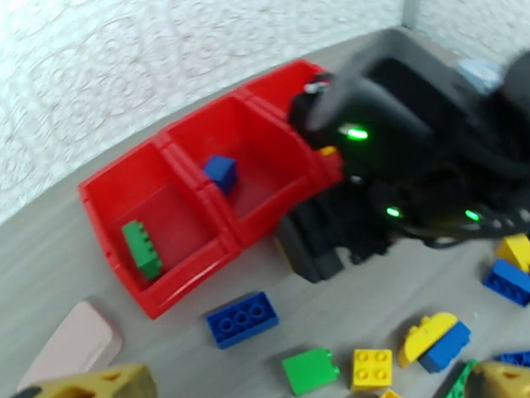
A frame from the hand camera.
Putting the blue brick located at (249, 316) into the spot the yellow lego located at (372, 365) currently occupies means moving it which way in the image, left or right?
right

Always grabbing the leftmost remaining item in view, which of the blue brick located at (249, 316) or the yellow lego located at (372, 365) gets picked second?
the yellow lego

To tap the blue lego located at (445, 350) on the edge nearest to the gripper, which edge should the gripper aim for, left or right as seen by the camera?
left

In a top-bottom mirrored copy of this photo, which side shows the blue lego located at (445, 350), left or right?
right

